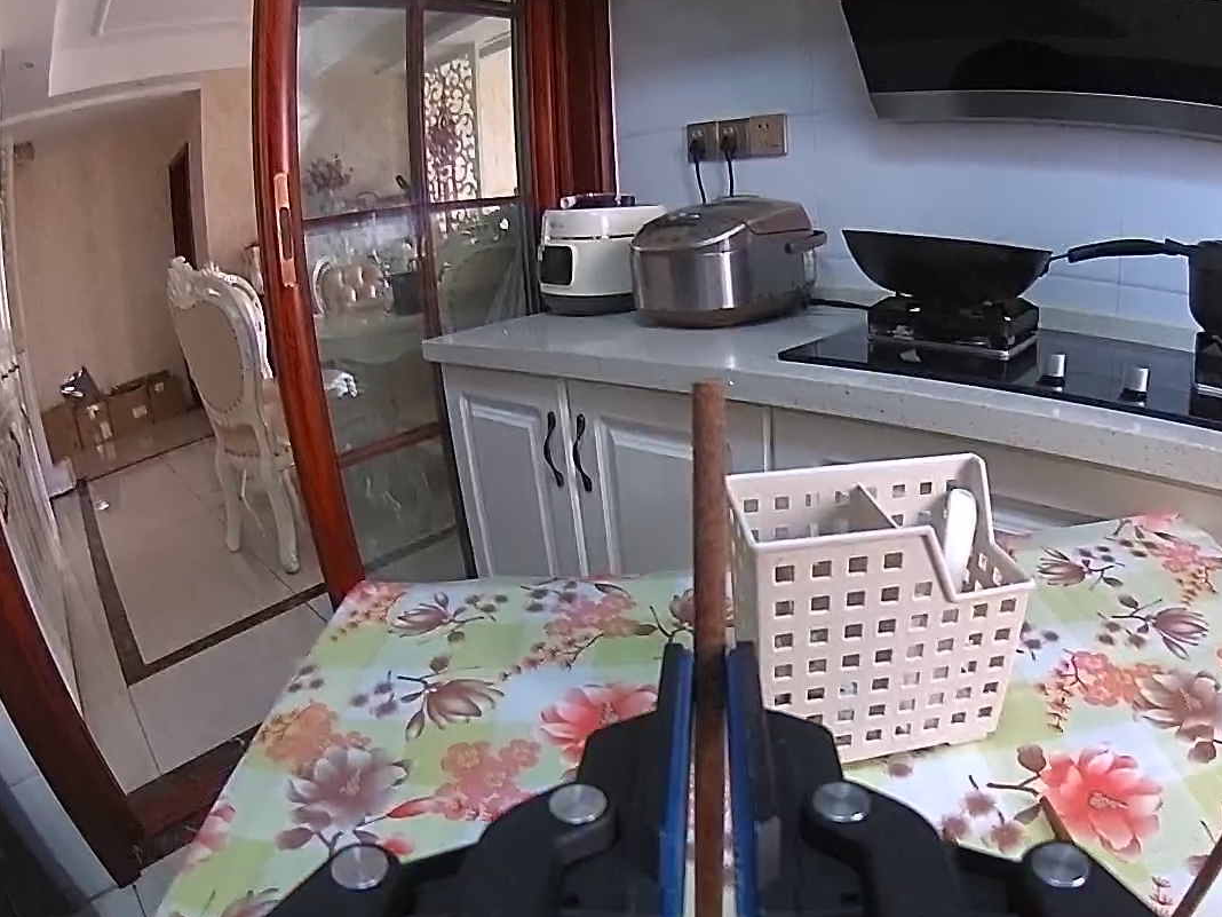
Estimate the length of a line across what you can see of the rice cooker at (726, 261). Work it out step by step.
Physical size ≈ 32.2 cm
Edge pixels: (631, 272), (811, 253)
Size in pixels = sqrt((811 - 631)^2 + (272 - 253)^2) = 181 px
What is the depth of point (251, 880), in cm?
27.6
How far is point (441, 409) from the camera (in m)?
1.478
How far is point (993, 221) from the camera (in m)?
1.147
